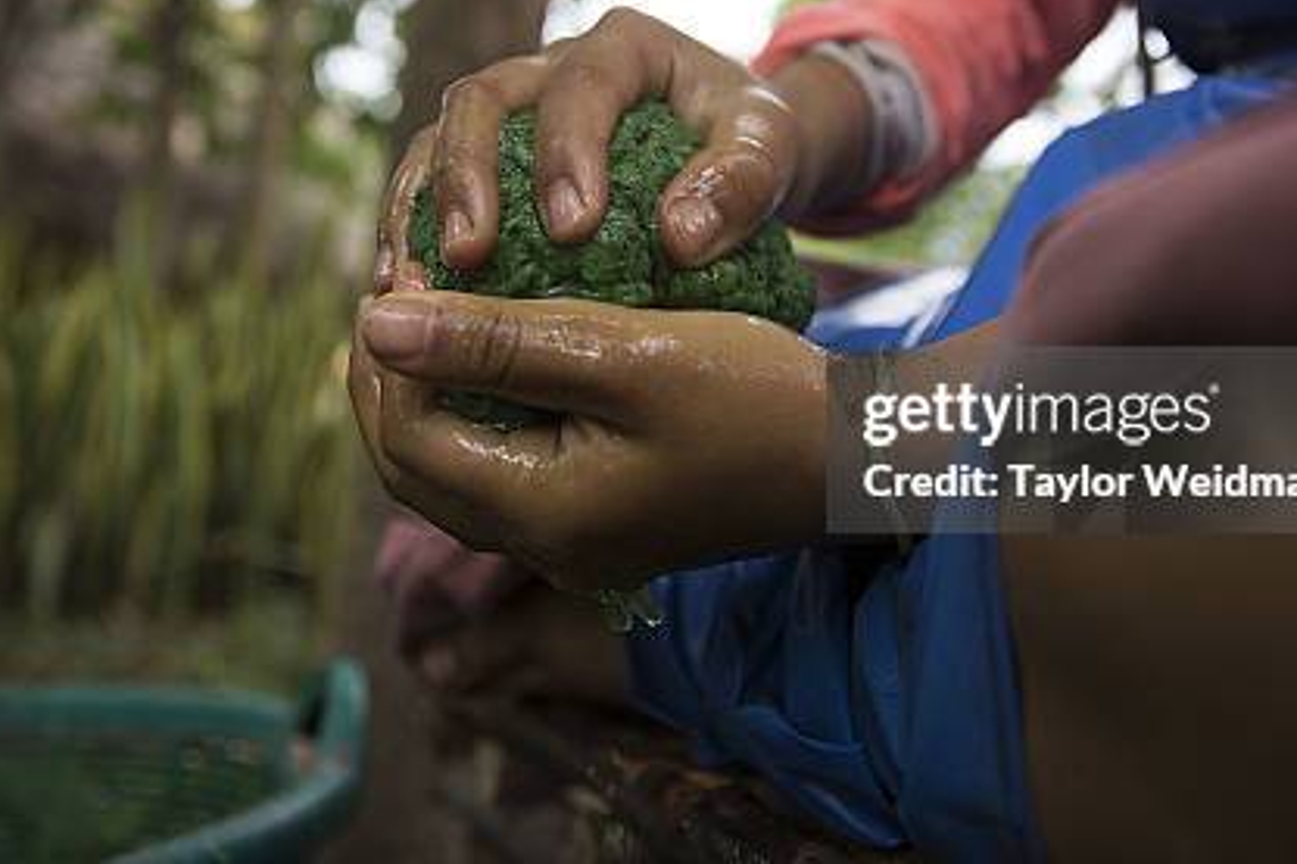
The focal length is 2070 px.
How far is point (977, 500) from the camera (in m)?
0.522
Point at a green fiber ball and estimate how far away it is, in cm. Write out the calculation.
Location: (612, 244)
Endpoints: (409, 241), (793, 247)
Span in pixels = √((793 - 409)² + (247 - 241)²) = 384 px
Actual span ≈ 11.0 cm
Depth = focal length × actual span / span in pixels = 2070 × 11.0 / 384 = 59.3 cm
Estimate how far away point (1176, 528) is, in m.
0.478
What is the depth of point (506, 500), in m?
0.546
